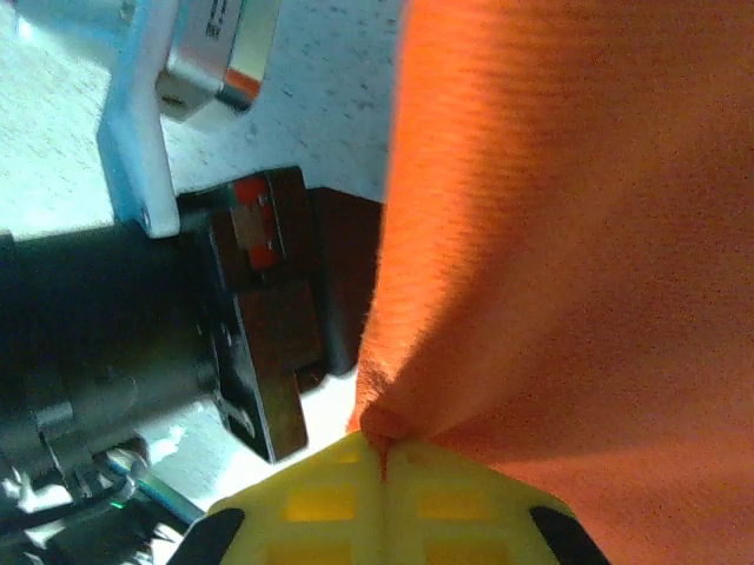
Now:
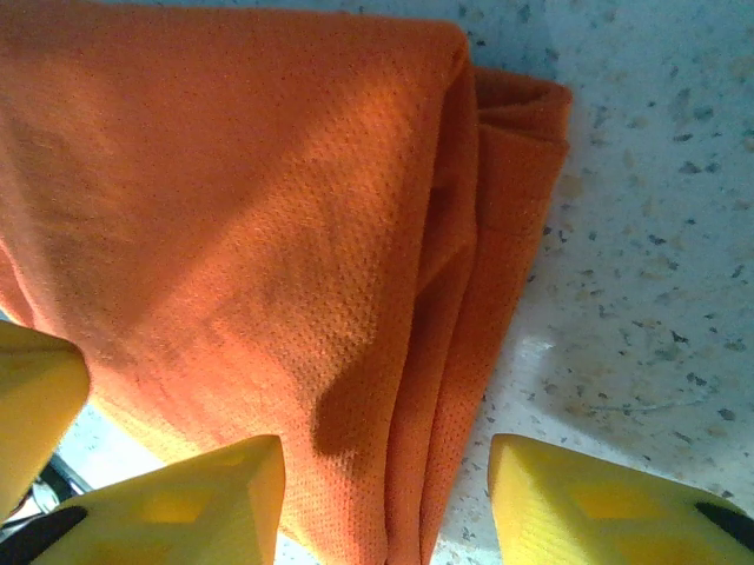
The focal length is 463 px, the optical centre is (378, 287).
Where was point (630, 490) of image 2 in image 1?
on the gripper
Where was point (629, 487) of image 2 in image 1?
on the gripper
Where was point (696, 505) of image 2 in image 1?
on the gripper
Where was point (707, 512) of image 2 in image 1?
on the gripper
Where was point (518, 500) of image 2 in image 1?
on the gripper
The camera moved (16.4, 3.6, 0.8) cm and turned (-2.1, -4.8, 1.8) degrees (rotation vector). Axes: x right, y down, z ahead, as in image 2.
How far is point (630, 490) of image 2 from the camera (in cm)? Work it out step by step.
Match in image 1: it moves with the camera, so can't triangulate
Estimated depth ≈ 6.8 cm
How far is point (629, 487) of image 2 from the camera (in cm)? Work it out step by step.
Match in image 1: it moves with the camera, so can't triangulate
Estimated depth ≈ 6.9 cm
